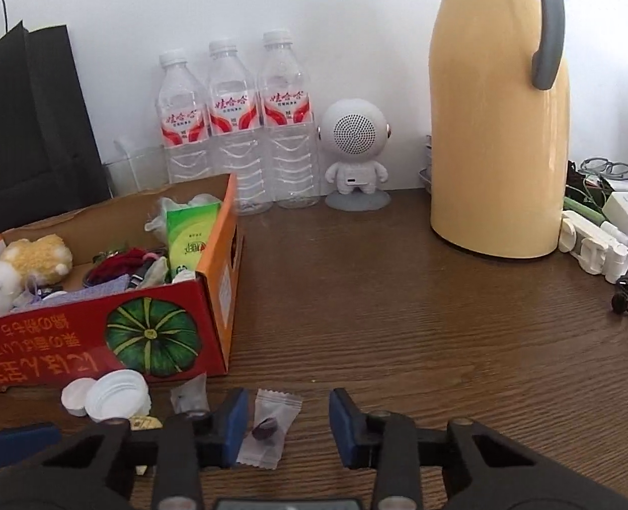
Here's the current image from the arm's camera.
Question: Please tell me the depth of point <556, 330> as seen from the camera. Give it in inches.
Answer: The estimated depth of point <556, 330> from the camera is 8.7 inches.

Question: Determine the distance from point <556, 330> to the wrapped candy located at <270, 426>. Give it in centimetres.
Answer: Going straight from point <556, 330> to the wrapped candy located at <270, 426> covers 20.5 centimetres.

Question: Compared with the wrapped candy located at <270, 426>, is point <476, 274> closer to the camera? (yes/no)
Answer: no

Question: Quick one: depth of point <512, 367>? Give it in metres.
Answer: The camera is separated from point <512, 367> by 0.198 metres.

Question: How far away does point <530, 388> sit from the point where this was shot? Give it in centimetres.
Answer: In camera coordinates, point <530, 388> has a depth of 18.2 centimetres.

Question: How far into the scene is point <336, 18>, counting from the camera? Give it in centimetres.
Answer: The distance between the lens and point <336, 18> is 40.7 centimetres.

